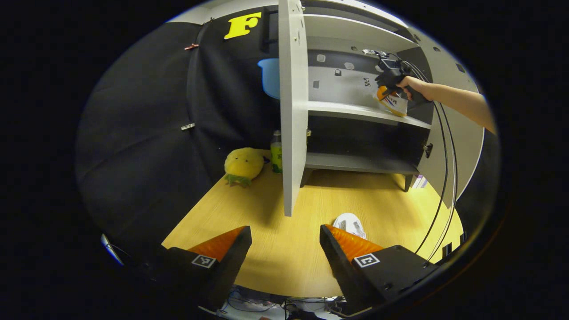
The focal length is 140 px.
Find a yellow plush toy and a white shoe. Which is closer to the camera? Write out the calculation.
Yellow plush toy: pixel (243, 161), depth: about 54.7 cm
White shoe: pixel (346, 222), depth: about 29.7 cm
Compare the depths: 29.7 < 54.7
Answer: white shoe
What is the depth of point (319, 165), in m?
0.439
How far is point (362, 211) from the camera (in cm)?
39.0
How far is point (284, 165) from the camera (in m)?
0.193
